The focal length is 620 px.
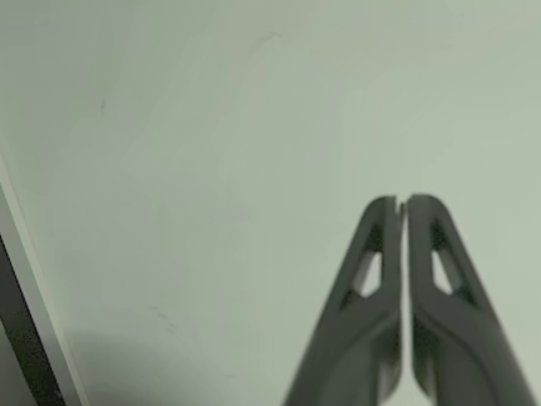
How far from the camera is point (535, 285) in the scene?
0.69 metres

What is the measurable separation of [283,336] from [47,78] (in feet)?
1.32

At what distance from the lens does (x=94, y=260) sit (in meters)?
0.78

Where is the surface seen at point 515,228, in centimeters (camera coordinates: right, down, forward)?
(27.3, 2.9, 65.4)

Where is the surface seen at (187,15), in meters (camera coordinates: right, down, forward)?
(-0.076, -0.179, 0.598)

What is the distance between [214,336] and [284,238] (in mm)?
184

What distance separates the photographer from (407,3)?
548 mm

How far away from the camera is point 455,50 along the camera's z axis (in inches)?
22.19

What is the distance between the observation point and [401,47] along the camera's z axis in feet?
1.88

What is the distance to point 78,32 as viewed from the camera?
629 mm

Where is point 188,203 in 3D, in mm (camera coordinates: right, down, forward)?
(-87, -1, 714)

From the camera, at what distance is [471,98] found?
58.5 cm

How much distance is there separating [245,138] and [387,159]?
0.493 feet

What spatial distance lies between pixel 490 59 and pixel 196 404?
2.016ft

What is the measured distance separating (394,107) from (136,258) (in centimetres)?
36.1

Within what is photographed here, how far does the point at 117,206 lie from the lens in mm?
733

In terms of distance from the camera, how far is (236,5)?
22.94 inches

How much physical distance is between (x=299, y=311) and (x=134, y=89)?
32.4 centimetres
